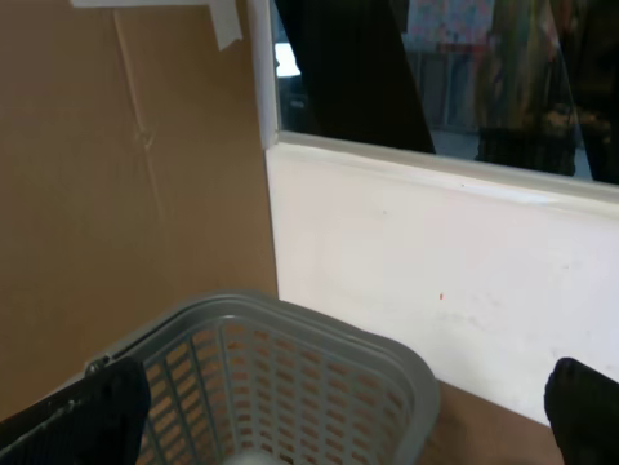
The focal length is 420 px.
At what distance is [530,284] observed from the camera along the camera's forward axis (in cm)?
55.9

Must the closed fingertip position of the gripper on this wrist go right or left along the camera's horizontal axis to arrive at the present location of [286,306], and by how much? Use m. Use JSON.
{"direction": "left", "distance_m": 0.031}

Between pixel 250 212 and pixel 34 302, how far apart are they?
0.356m

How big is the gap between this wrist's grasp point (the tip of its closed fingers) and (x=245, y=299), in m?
0.402

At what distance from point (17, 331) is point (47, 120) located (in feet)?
0.795

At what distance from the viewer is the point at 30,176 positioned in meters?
0.478

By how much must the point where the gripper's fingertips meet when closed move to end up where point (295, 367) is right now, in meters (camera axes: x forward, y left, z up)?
(0.373, 0.021, -0.116)

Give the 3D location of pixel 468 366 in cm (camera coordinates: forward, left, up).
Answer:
(66.9, -26.3, -22.1)

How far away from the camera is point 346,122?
69.7 centimetres

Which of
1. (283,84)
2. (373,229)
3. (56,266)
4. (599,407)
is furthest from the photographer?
(283,84)

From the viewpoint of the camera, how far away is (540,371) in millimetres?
593

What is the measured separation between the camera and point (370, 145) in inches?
26.82

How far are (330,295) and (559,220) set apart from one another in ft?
1.412

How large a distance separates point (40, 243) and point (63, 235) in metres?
0.025

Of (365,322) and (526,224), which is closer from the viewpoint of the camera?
(526,224)

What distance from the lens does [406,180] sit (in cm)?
62.1

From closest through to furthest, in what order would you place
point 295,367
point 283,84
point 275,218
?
point 295,367 → point 283,84 → point 275,218

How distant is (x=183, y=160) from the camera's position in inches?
24.85

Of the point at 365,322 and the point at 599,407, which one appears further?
the point at 365,322

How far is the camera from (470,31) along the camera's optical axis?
1.742ft

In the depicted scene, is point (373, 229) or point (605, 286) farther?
point (373, 229)

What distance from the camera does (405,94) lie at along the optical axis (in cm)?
61.8

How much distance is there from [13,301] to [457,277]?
0.574m

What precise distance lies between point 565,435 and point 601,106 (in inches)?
20.68

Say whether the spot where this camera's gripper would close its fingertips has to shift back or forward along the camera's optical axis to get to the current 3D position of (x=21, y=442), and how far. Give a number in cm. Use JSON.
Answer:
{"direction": "back", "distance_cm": 2.7}

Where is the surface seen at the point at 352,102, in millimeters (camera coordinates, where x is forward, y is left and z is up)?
(677, -71, 210)

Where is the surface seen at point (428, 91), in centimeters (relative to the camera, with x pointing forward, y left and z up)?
(59.3, -17.3, 20.4)
